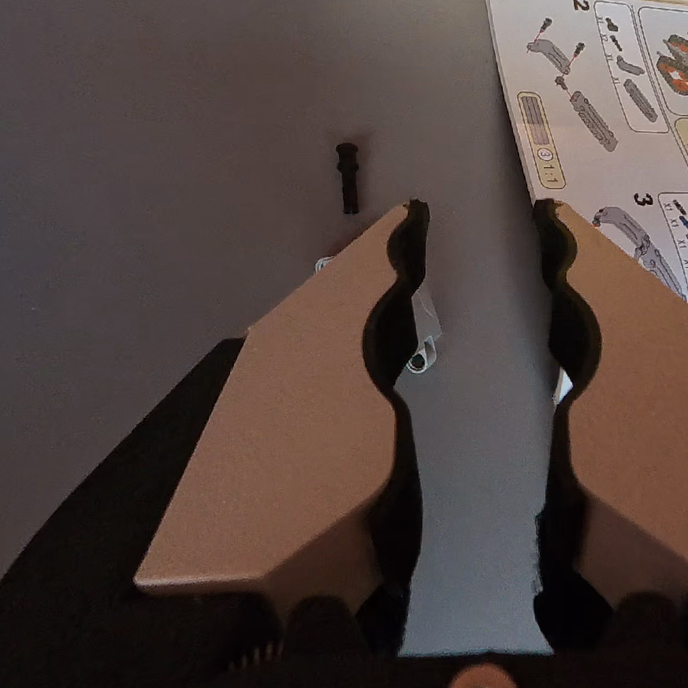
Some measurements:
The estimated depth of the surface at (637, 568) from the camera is 6.5 centimetres.
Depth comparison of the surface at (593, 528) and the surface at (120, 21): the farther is the surface at (120, 21).
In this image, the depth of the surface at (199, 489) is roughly 8.1 centimetres.
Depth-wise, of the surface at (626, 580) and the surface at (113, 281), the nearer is the surface at (626, 580).
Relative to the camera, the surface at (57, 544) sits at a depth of 7.9 centimetres.
